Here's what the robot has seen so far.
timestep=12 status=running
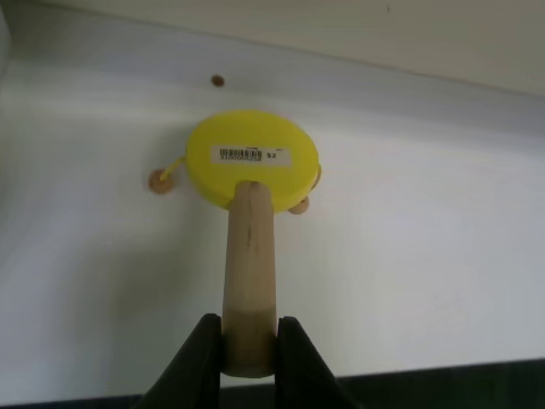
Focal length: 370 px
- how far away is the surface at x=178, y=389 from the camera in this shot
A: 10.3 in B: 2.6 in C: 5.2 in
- B: 2.6 in
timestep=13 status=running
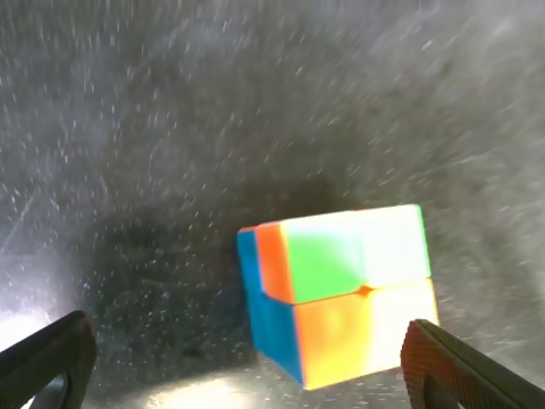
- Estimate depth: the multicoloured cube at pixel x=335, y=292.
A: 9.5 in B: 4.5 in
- B: 4.5 in
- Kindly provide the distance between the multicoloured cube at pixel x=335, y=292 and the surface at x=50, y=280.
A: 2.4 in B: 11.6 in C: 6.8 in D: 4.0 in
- D: 4.0 in
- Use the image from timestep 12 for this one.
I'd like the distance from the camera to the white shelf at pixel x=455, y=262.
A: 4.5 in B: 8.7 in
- B: 8.7 in
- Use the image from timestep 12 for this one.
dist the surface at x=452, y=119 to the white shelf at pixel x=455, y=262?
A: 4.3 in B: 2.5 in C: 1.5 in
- A: 4.3 in
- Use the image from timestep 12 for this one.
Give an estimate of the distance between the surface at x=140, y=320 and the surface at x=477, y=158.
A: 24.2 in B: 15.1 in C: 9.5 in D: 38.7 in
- C: 9.5 in
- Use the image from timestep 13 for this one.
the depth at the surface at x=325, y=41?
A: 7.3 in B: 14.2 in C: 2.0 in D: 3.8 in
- A: 7.3 in
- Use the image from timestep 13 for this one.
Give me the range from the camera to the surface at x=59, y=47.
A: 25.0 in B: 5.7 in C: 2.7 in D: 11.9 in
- B: 5.7 in
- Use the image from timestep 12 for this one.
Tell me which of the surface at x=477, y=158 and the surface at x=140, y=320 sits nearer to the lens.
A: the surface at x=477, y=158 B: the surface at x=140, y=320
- B: the surface at x=140, y=320
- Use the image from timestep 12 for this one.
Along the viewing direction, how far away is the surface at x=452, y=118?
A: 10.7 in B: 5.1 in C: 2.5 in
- A: 10.7 in
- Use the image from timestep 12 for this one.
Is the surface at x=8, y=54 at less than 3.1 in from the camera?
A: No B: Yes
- A: No
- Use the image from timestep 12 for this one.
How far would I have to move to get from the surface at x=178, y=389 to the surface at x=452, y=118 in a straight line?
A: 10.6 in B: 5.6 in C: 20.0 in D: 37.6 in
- A: 10.6 in
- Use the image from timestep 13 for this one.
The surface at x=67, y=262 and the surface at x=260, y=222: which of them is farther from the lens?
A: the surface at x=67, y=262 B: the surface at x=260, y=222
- B: the surface at x=260, y=222
